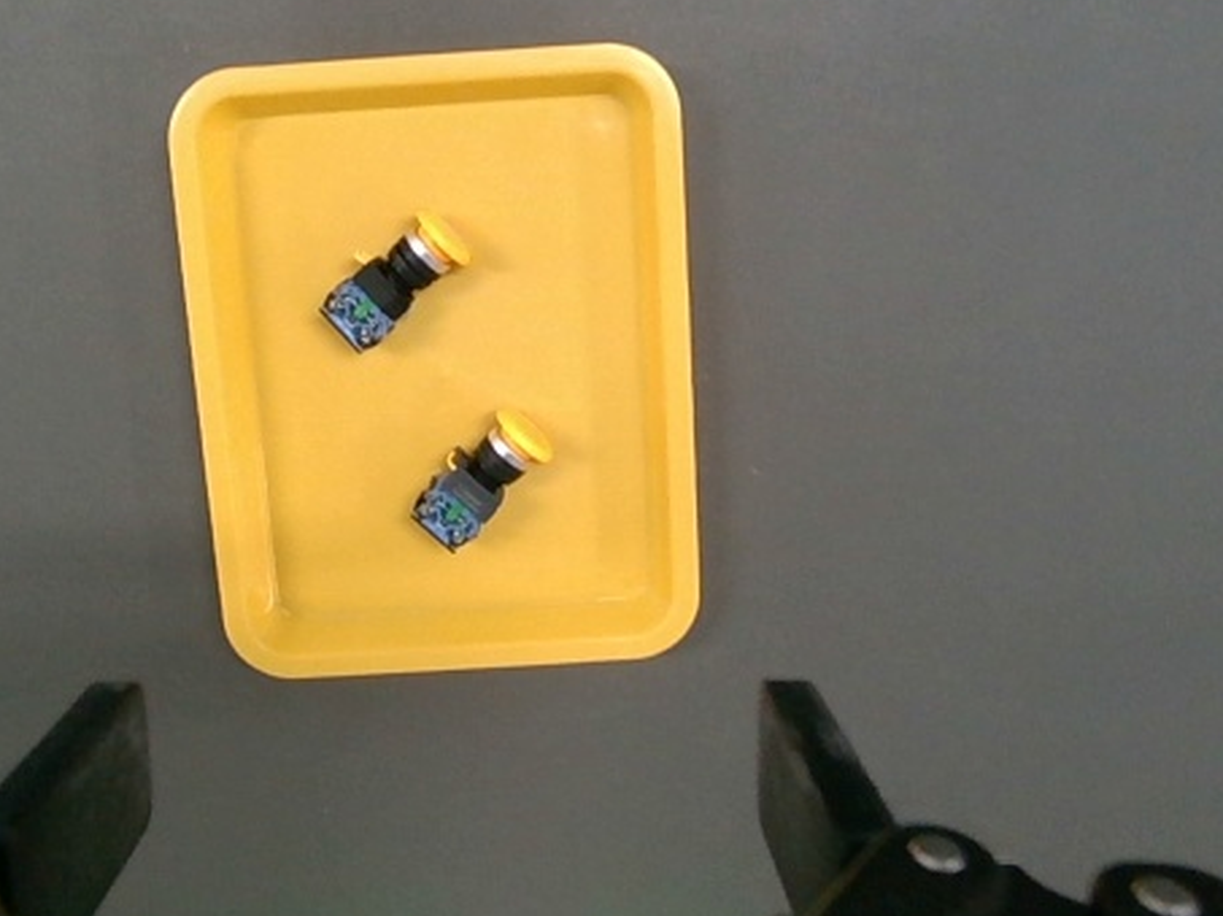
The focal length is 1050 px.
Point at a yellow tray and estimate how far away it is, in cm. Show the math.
Position in the image: (282, 241)
Edges: (420, 58), (458, 670)
Apparent size = √((458 - 420)² + (670 - 58)²) = 613 px
True size ≈ 33.3 cm
Depth = focal length × true size / apparent size = 1050 × 33.3 / 613 = 57.0 cm
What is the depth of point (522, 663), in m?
0.583
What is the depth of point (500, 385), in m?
0.587
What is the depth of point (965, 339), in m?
0.580
